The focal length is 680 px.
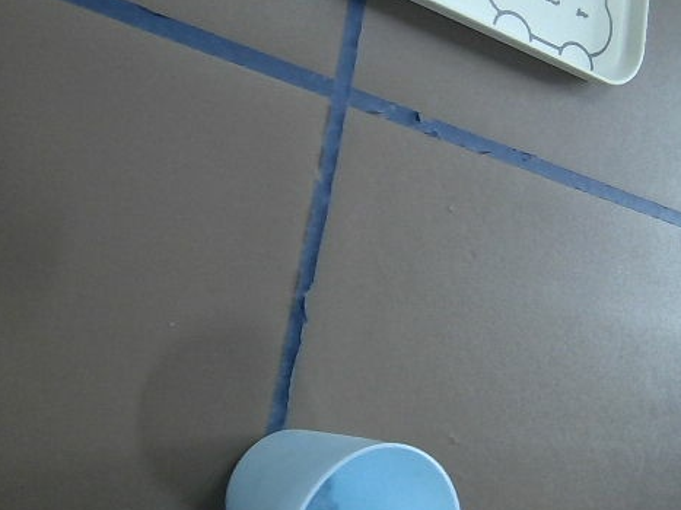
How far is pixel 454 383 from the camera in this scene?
0.371 m

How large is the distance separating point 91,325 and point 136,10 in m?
0.135

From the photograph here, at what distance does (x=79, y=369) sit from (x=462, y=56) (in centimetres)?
25.8

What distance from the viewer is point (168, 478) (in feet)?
0.955

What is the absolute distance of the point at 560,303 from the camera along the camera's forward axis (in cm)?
41.4

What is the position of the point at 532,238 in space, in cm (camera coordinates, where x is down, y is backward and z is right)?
(-1.0, -40.4, 11.5)

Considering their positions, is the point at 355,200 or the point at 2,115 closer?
the point at 2,115

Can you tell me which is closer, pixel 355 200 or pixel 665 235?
pixel 355 200

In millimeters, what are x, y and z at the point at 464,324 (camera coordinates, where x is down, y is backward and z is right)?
(38, -376, 69)

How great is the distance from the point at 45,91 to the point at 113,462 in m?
0.154

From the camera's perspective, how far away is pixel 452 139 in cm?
37.6

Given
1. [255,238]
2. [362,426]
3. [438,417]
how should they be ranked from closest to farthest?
1. [255,238]
2. [362,426]
3. [438,417]

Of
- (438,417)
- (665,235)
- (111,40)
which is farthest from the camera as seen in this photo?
(665,235)

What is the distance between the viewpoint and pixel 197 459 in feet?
0.976

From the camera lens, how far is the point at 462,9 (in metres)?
0.379

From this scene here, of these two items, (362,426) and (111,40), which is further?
(362,426)

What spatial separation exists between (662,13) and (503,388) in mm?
292

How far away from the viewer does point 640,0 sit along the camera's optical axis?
448 millimetres

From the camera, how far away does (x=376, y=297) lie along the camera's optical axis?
0.348 meters

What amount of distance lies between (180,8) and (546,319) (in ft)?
0.876

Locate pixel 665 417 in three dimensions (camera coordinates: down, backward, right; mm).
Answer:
(111, -460, 221)

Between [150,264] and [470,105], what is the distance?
200 millimetres

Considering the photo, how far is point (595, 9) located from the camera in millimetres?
435
